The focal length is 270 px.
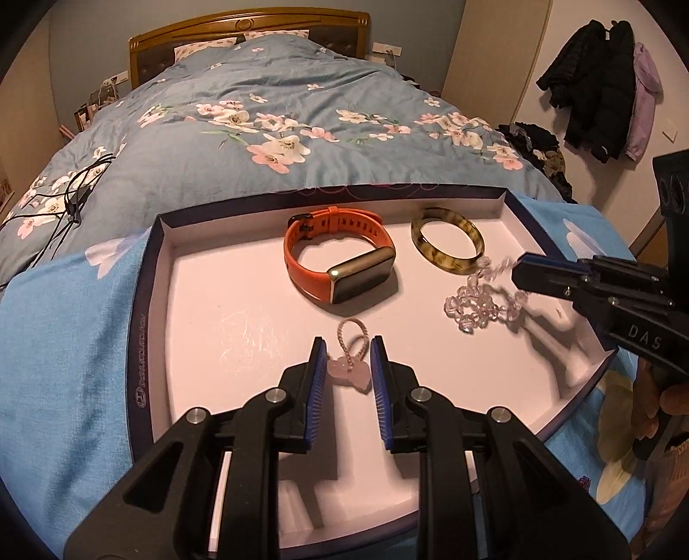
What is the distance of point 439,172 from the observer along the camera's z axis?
44.8cm

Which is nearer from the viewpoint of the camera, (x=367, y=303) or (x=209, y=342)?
(x=209, y=342)

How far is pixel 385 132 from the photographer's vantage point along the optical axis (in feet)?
1.898

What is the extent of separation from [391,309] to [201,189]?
0.958 feet

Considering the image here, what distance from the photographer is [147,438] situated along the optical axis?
0.071 meters

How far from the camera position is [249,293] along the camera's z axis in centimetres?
14.6

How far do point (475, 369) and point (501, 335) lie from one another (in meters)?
0.035

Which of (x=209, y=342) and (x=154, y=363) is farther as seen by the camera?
(x=209, y=342)

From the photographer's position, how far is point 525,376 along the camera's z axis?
0.439ft

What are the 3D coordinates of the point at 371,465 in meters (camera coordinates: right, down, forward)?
(0.011, 0.086, 0.100)

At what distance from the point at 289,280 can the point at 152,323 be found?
0.085 m

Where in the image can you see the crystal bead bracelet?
[482, 308]

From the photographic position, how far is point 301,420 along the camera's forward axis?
2.76 inches

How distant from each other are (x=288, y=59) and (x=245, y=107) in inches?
31.42

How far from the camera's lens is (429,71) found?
1.769 meters

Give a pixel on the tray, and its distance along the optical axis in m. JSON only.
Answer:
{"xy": [147, 328], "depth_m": 0.104}

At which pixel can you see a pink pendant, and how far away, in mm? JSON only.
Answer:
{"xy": [350, 374], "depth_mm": 123}

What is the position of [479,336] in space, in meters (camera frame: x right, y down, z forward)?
(0.083, 0.037, 0.148)

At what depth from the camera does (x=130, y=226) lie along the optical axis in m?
0.244

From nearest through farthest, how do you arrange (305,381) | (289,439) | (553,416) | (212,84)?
(289,439)
(305,381)
(553,416)
(212,84)
